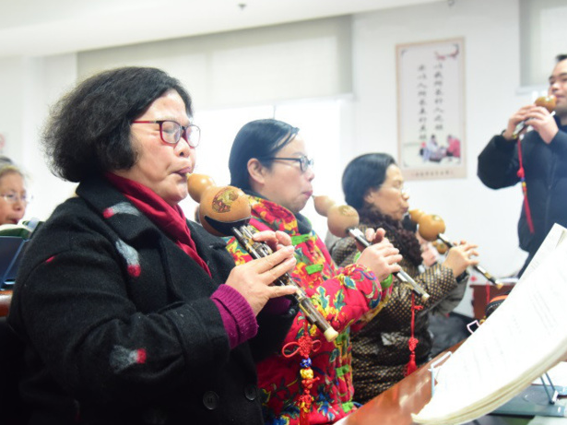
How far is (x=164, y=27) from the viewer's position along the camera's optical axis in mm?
5337

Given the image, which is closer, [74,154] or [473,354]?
[473,354]

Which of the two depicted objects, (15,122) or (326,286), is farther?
(15,122)

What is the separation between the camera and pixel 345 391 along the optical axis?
1.54 m

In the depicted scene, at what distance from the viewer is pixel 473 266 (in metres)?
2.16

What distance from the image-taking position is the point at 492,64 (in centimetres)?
460

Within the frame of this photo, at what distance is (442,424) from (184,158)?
0.66 m

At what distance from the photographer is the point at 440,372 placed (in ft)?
3.24

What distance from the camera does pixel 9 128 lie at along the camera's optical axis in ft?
19.8

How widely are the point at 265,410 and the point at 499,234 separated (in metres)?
3.50

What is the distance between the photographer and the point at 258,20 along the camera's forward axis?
16.9ft

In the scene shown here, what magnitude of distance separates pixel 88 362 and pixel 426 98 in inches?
165

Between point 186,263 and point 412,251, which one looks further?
point 412,251

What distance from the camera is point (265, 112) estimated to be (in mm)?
5517

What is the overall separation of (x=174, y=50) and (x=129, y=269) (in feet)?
15.9

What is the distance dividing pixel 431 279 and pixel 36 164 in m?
4.90

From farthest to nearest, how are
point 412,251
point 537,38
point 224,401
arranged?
point 537,38, point 412,251, point 224,401

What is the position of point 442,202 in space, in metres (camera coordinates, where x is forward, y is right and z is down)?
(4.73, 1.12, -0.07)

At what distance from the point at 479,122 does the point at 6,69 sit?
4130mm

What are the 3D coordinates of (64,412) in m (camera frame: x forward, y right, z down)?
(1.06, -0.34, 0.31)

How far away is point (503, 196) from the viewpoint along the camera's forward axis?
4.54m

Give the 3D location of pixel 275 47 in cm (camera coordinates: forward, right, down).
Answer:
(528, -6, -130)

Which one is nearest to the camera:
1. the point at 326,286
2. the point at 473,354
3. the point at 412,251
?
the point at 473,354
